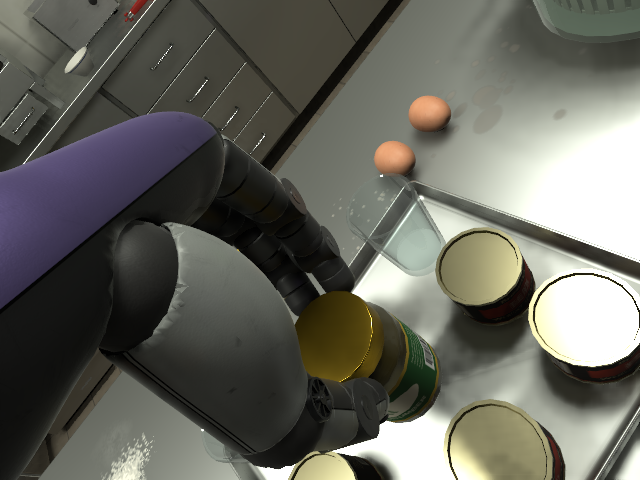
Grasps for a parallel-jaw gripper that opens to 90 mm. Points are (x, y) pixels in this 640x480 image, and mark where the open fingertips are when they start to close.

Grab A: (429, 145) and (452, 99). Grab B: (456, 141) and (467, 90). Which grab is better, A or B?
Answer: A

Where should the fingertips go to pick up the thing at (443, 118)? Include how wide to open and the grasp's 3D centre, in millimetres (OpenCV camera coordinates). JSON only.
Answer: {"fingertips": [[435, 145], [442, 97]], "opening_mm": 75, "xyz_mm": [144, -144, 537]}

